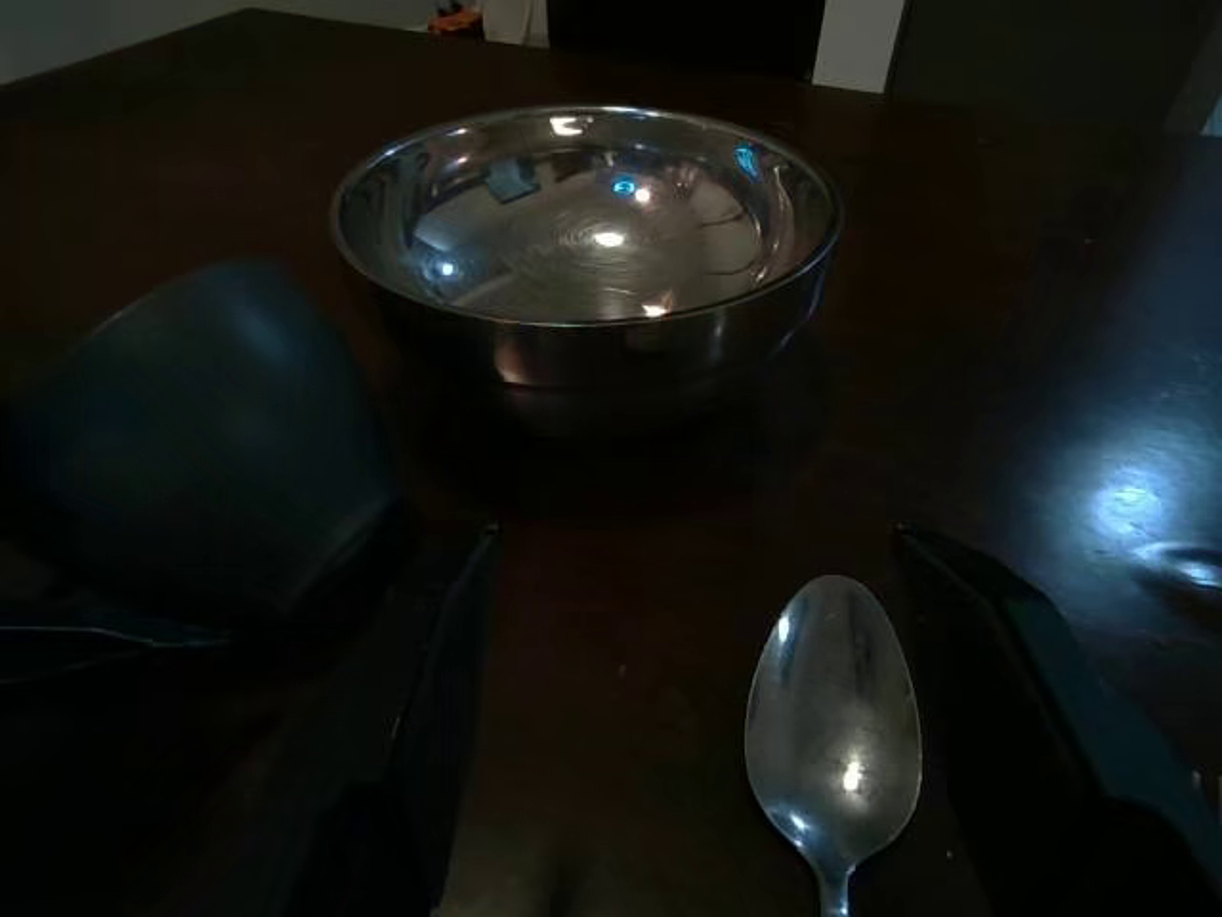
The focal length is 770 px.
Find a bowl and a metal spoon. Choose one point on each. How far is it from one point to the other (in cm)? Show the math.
Bowl: at (585, 211), depth ≈ 29.3 cm
Metal spoon: at (835, 717), depth ≈ 16.4 cm
Gap across the image ≈ 15.8 cm
Depth gap = 29.3 - 16.4 = 12.9 cm
Total distance = √(gap across the image² + depth gap²) = √(15.8² + 12.9²) = 20.4 cm
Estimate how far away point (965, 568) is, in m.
0.089
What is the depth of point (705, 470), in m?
0.251
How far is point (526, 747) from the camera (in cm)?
18.0
